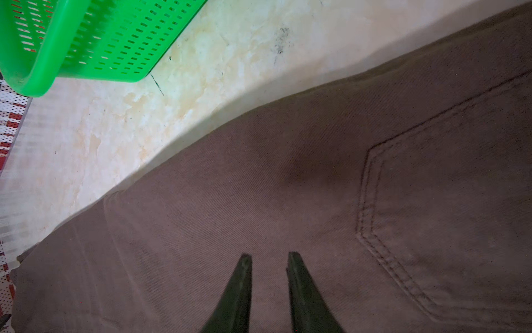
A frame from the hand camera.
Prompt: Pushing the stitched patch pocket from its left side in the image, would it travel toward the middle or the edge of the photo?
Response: the edge

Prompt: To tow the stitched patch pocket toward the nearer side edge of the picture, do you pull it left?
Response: no

